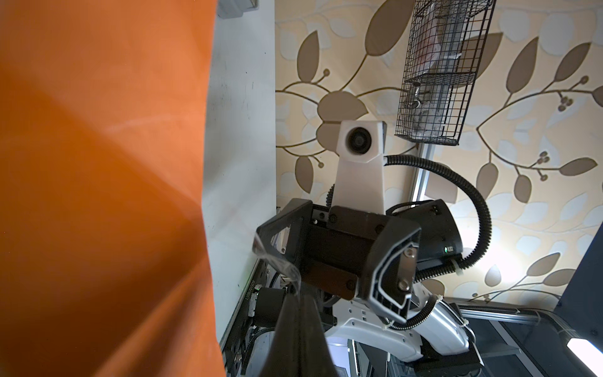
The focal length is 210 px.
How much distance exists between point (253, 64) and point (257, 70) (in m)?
0.02

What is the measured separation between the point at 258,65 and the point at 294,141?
0.841 ft

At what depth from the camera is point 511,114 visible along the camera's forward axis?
522mm

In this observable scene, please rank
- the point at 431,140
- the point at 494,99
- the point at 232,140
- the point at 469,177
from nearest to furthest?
the point at 232,140, the point at 431,140, the point at 494,99, the point at 469,177

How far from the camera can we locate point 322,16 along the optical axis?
50.4cm

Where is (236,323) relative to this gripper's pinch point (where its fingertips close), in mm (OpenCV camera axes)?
(-99, 145, 229)

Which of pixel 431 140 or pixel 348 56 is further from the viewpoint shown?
pixel 348 56

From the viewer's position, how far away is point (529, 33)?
18.56 inches

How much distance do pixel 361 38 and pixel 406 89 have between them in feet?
0.52

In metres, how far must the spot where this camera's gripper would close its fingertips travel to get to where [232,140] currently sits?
0.24

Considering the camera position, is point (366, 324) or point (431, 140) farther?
point (431, 140)

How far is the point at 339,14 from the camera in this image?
0.50 meters

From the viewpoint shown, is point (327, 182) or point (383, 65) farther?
point (327, 182)

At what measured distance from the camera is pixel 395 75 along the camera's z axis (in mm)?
522

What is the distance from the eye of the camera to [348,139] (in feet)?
0.66

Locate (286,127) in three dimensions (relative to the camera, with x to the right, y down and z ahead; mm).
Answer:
(-39, -161, 596)

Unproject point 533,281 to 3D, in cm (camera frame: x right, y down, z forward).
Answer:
(73.3, 27.4, 65.6)

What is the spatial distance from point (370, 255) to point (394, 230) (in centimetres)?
3.1

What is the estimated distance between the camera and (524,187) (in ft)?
1.88

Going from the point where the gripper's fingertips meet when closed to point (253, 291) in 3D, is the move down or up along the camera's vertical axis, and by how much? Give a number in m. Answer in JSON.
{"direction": "down", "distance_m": 0.131}

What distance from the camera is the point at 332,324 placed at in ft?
1.07

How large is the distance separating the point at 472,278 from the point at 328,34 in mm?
815

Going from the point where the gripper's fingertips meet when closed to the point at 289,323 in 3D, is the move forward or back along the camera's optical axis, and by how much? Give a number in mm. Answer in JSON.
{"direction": "back", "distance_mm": 20}

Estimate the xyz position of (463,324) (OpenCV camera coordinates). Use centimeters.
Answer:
(27.9, 21.8, 35.8)

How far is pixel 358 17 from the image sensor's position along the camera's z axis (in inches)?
19.50

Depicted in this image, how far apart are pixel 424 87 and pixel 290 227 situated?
1.368ft

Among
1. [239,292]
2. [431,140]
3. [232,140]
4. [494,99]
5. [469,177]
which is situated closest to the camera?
[232,140]
